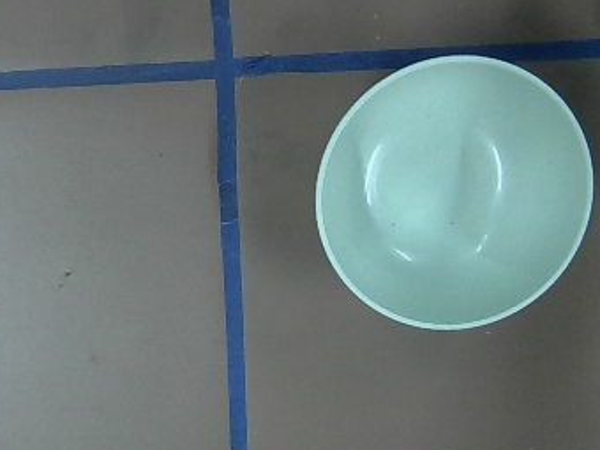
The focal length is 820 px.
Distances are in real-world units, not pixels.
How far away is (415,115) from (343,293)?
0.350ft

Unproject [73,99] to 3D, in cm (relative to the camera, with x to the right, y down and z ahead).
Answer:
(-12.2, -6.8, 43.6)

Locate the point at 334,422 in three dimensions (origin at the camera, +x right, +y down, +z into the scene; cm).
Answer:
(2.0, 11.6, 48.5)

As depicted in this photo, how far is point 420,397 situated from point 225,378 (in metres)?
0.12

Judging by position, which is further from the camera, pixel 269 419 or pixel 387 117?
pixel 269 419

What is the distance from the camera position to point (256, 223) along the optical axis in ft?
1.51

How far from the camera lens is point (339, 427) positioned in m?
0.49

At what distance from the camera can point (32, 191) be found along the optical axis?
0.44 meters

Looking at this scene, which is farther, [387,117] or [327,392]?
[327,392]

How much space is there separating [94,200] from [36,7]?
0.349 ft

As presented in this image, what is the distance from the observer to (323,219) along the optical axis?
1.345 ft

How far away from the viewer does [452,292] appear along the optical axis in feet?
1.47

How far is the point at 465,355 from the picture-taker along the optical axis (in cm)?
48.6

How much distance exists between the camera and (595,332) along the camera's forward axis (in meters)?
0.49

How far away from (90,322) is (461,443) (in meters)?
0.23

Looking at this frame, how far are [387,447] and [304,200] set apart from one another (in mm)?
157

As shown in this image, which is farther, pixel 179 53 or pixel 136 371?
pixel 136 371

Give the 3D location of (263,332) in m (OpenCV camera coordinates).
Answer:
(-0.021, 0.062, 0.471)

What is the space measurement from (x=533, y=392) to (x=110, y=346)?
0.813 feet

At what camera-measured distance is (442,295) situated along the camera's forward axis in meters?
0.45

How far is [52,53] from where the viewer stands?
430 mm
